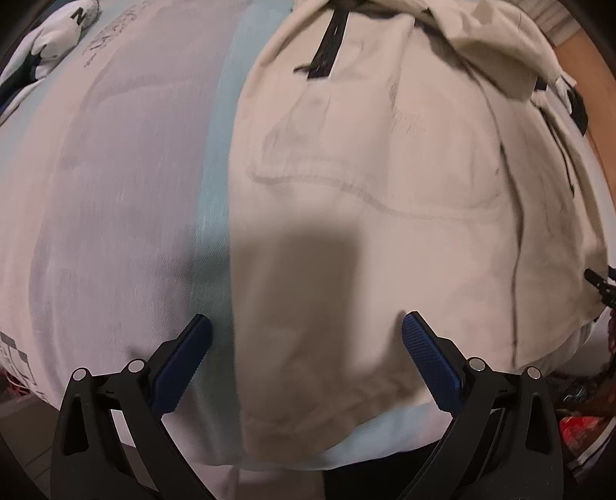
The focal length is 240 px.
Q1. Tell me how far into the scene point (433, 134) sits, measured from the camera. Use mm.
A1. About 124 millimetres.

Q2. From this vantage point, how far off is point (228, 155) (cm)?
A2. About 11.6 centimetres.

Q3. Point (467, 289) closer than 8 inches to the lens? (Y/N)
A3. Y.

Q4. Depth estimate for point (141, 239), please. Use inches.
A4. About 4.1 inches.

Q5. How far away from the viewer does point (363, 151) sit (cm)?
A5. About 11.2 centimetres.

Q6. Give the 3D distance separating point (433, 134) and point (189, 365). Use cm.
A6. About 18.5 centimetres.

